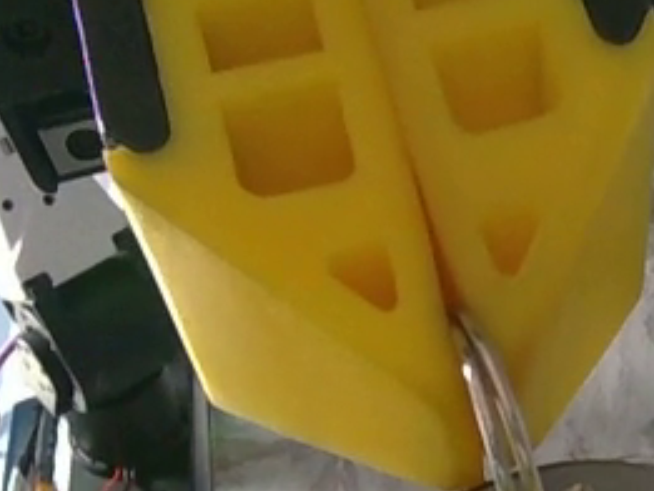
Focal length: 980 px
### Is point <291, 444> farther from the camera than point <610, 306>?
yes

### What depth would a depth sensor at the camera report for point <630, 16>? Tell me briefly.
Seen from the camera, point <630, 16> lies at a depth of 3.5 inches.

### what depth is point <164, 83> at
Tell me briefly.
Relative to the camera, point <164, 83> sits at a depth of 3.5 inches.

